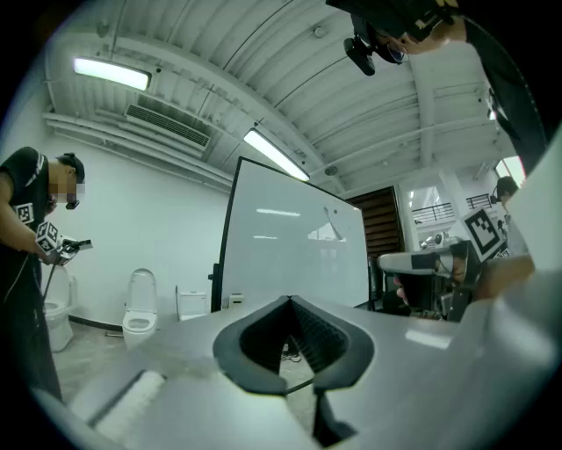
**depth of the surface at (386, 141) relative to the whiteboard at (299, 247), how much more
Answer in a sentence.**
From the camera, the surface at (386, 141) is more distant than the whiteboard at (299, 247) by 1.8 ft.

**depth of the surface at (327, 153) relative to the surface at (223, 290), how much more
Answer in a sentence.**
From the camera, the surface at (327, 153) is more distant than the surface at (223, 290) by 4.4 ft.

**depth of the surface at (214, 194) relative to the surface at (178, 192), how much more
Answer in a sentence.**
From the camera, the surface at (214, 194) is more distant than the surface at (178, 192) by 1.2 ft.

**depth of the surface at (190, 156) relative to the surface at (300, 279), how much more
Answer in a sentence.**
From the camera, the surface at (190, 156) is more distant than the surface at (300, 279) by 3.0 ft.

